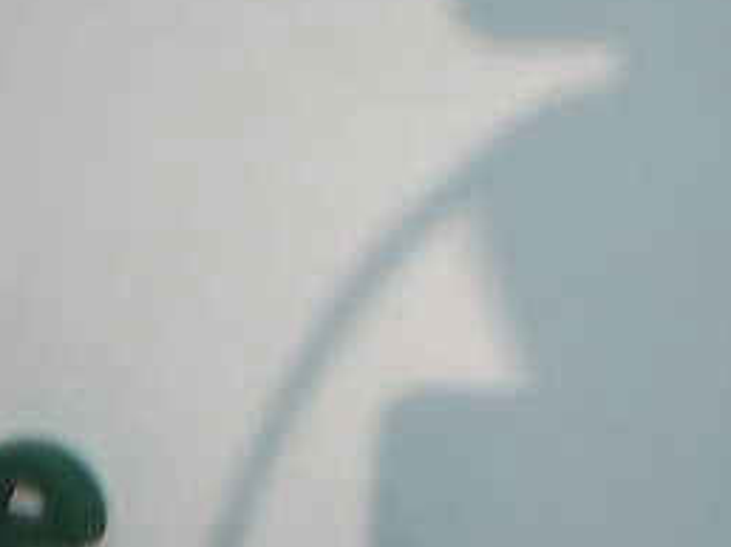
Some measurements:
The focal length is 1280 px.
Estimate the camera's range to pixel (460, 233). A rough figure will do.
Somewhere near 15 cm.
What's the distance between pixel (621, 378) and pixel (109, 219)? A rough figure will do.
Around 7 cm.
Looking at this photo, what's the depth of pixel (670, 106)? A rough figure will do.
Looks like 15 cm.
How far away from the viewer does pixel (242, 313) sit? A rough figure will do.
Approximately 16 cm.
Please tell me the depth of pixel (426, 290) as seen from the camera. A rough figure will do.
I'd say 16 cm.
camera to pixel (525, 364) distance pls
A rough figure will do.
The depth is 15 cm.
